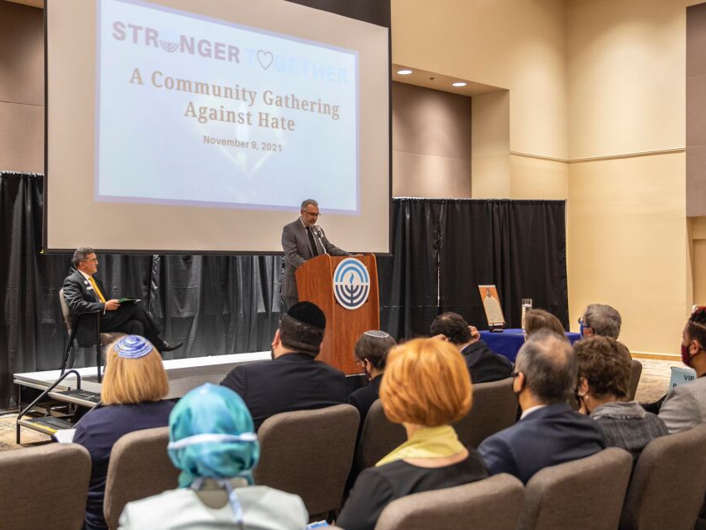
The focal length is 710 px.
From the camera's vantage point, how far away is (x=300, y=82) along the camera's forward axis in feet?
20.9

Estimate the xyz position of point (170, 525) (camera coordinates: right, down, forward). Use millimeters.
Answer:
(-301, 428, 1172)

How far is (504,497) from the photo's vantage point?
152 cm

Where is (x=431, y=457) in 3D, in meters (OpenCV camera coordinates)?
(0.17, 0.43, 1.59)

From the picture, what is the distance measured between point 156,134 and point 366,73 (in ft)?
7.86

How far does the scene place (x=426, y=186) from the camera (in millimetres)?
9767

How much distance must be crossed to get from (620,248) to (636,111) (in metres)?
1.92

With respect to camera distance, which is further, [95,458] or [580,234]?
[580,234]

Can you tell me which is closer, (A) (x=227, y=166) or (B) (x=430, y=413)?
(B) (x=430, y=413)

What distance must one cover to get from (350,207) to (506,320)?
364 centimetres

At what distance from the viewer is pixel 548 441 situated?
191cm

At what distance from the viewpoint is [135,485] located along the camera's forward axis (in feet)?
6.83

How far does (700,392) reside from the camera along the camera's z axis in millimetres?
2576

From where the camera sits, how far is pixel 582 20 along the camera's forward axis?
10.5 m

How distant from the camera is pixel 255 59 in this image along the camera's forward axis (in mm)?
6119

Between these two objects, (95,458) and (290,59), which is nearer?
(95,458)

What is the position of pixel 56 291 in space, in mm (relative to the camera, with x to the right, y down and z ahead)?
(-2723, 245, 6557)

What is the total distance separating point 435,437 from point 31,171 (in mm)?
6096

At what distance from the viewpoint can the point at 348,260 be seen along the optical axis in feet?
16.8

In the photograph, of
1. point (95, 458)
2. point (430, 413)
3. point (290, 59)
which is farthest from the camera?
point (290, 59)

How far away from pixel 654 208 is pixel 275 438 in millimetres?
8741

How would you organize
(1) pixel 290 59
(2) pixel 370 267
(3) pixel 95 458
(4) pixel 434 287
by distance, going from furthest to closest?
(4) pixel 434 287, (1) pixel 290 59, (2) pixel 370 267, (3) pixel 95 458

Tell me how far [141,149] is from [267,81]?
4.36ft
